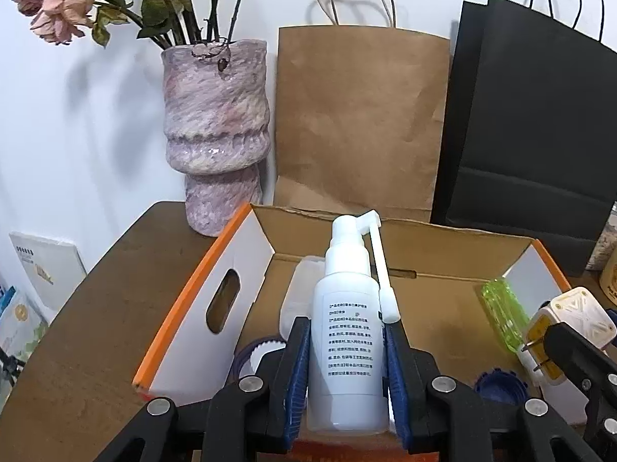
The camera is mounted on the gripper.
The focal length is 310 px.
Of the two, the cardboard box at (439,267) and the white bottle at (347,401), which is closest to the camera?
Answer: The white bottle
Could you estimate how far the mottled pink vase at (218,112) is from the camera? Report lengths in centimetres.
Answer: 27.7 centimetres
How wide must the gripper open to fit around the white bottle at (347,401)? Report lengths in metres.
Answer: 0.025 metres
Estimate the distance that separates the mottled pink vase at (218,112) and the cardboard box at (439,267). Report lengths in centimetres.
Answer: 29.2 centimetres
